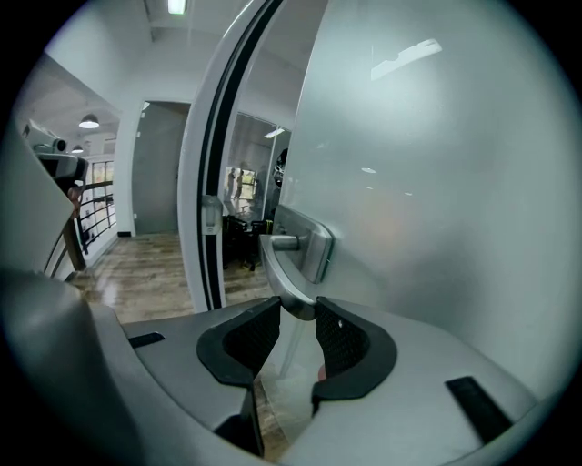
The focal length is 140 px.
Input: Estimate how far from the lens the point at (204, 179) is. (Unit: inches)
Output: 7.8 inches
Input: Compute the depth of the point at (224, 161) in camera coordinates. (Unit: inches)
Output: 8.2 inches
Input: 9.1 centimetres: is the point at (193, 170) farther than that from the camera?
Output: yes
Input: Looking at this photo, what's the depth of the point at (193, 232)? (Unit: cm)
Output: 20.9 centimetres
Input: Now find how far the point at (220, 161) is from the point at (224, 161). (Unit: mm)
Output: 6 millimetres
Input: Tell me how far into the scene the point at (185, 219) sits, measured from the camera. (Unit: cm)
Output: 19.6 centimetres
